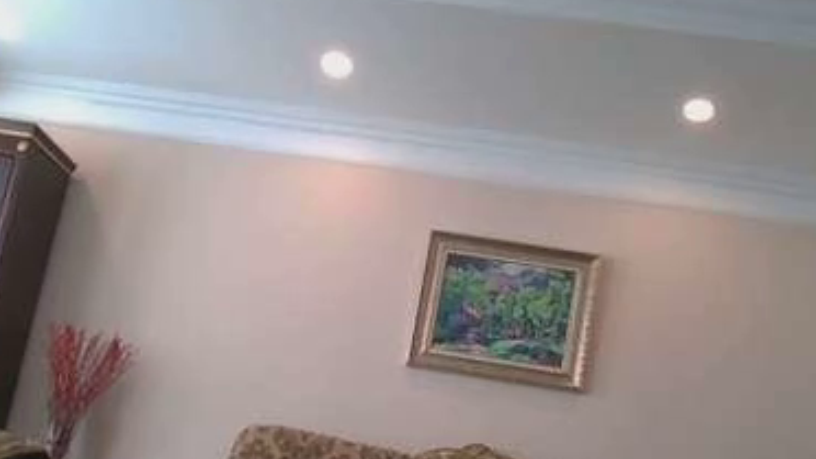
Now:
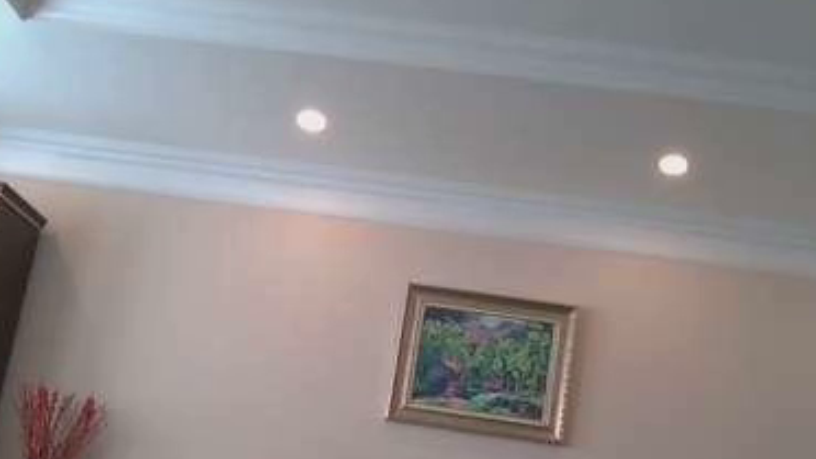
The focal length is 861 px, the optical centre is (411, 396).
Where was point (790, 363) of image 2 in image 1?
[815, 315]
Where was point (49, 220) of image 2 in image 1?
[78, 165]
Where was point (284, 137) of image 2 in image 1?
[309, 82]
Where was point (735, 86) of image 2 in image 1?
[762, 23]
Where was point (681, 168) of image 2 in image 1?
[706, 113]
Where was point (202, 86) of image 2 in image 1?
[229, 28]
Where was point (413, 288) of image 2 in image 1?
[435, 235]
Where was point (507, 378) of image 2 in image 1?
[528, 326]
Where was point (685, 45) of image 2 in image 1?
out of view
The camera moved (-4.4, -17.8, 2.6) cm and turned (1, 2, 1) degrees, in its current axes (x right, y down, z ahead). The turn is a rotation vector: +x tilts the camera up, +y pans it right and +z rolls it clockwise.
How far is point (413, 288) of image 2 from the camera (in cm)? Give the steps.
Same point in image 1: (435, 235)
Lens distortion: small
Without the rotation = (435, 235) rotated by (-1, -2, -1) degrees = (402, 250)
Disparity in y = 250 − 288 = -38 px
Pixels from centre = 250 − 396 = -146 px
Depth = (focal length × move down − pixels from centre × move ahead) / disparity = (861 × (-17.8) − (-146) × 2.6) / (-38) = (-15325.8 − (-379.6)) / (-38) = -14946.2 / (-38) = 393.3 cm
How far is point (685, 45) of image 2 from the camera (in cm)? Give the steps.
Same point in image 1: out of view, so can't triangulate
Depth by eye ≈ 291.0 cm
